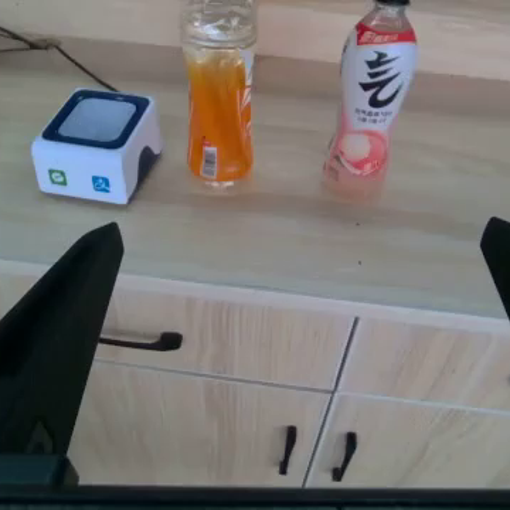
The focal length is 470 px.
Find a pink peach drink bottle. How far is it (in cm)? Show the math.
Position in the image: (371, 97)
Opposite edges: (341, 91), (404, 100)
Apparent size = sqrt((404 - 341)**2 + (100 - 91)**2) = 64 px
Physical size ~ 5.7 cm
Distance from the camera = focal length * physical size / apparent size = 470 * 5.7 / 64 = 41.9 cm
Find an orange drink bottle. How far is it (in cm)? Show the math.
Position in the image: (217, 97)
Opposite edges: (190, 93), (251, 93)
Apparent size = 251 - 190 = 61 px
Physical size ~ 5.6 cm
Distance from the camera = focal length * physical size / apparent size = 470 * 5.6 / 61 = 43.1 cm
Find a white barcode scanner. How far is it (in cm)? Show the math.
Position in the image: (97, 146)
Opposite edges: (40, 136), (159, 154)
Apparent size = sqrt((159 - 40)**2 + (154 - 136)**2) = 120 px
Physical size ~ 12.0 cm
Distance from the camera = focal length * physical size / apparent size = 470 * 12.0 / 120 = 47.0 cm
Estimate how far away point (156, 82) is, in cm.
67.2
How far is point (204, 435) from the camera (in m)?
0.655
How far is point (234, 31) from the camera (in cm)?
38.4
